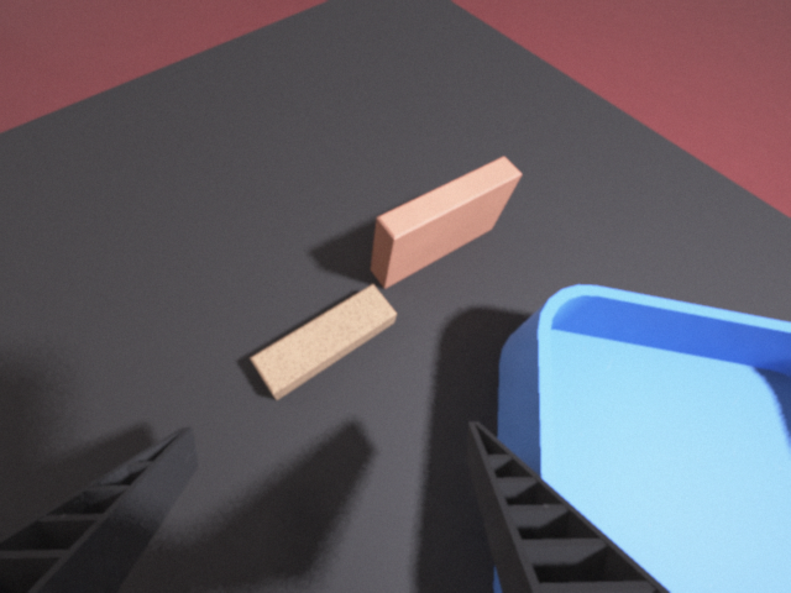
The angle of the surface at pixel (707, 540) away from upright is 90 deg.
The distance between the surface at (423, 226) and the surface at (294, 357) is 72 mm.
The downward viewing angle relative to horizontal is 63 deg.
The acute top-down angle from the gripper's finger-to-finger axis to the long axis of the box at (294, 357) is 36 deg.
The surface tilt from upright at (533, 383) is 1 deg.
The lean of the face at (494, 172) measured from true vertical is 90 deg.
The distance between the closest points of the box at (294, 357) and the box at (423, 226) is 7 mm.
